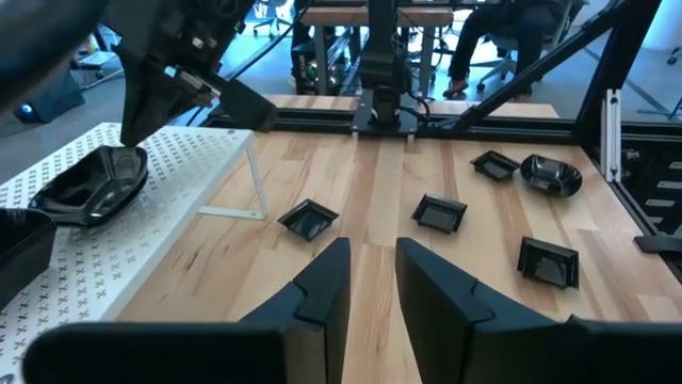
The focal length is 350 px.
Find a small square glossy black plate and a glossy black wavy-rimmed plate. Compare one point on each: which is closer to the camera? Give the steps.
Small square glossy black plate: at (306, 220), depth ≈ 48.3 cm
Glossy black wavy-rimmed plate: at (86, 195), depth ≈ 30.9 cm
Comparison: 30.9 < 48.3
Answer: glossy black wavy-rimmed plate
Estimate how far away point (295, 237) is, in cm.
47.1
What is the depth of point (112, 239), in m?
0.28
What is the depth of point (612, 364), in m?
0.04
